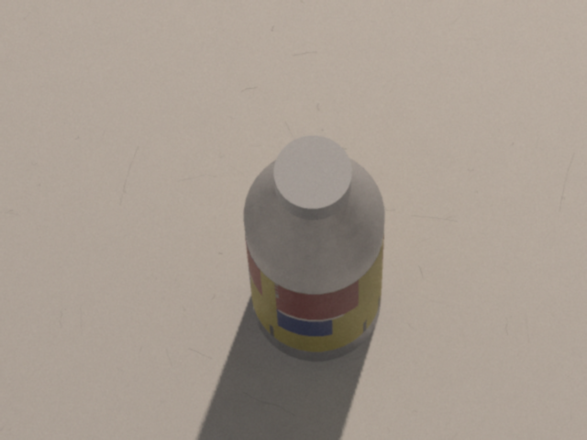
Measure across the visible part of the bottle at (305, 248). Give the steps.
Real span ~ 5.5 cm
Opposite edges: (247, 248), (382, 248)
Span in pixels = 382 - 247 = 135 px
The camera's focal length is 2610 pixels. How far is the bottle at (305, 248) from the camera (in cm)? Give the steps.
Distance from the camera = focal length * real span / span in pixels = 2610 * 5.5 / 135 = 106.3 cm
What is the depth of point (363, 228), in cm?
103.1
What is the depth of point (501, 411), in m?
1.133
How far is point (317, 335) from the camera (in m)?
1.106
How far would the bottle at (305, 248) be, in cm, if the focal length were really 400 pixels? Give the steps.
Distance from the camera = focal length * real span / span in pixels = 400 * 5.5 / 135 = 16.3 cm
